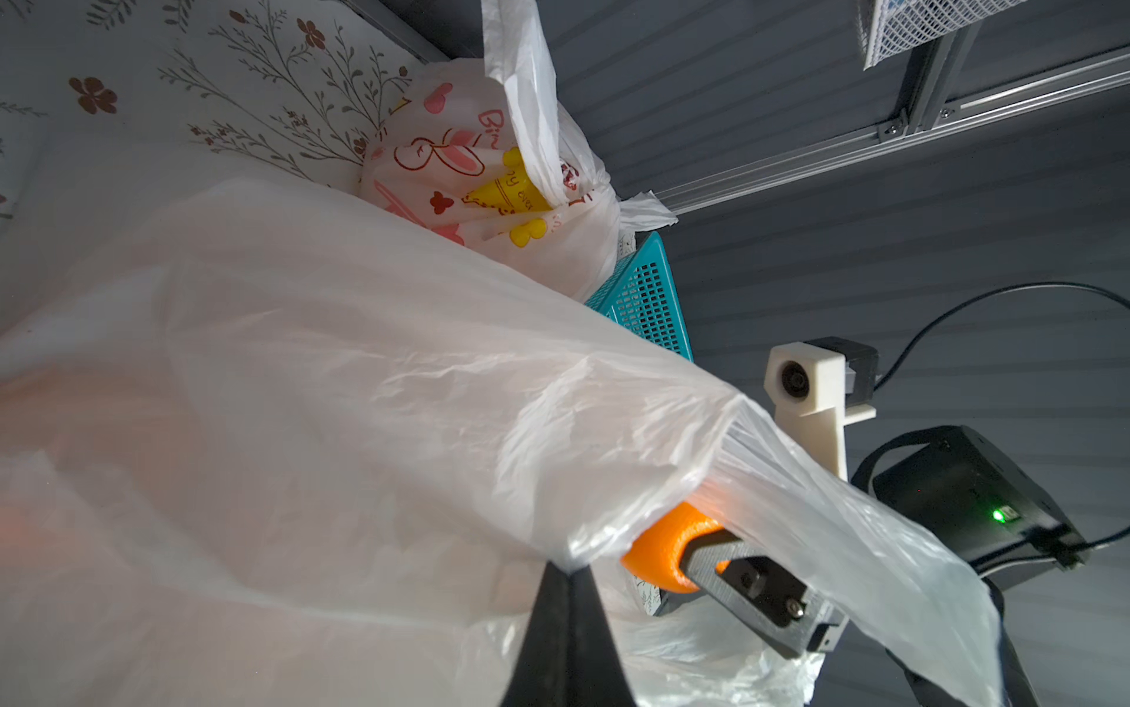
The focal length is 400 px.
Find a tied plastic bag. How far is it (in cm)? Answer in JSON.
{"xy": [484, 165], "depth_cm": 29.3}
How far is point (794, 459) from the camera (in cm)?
12.7
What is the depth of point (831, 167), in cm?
64.7
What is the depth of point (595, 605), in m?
0.077
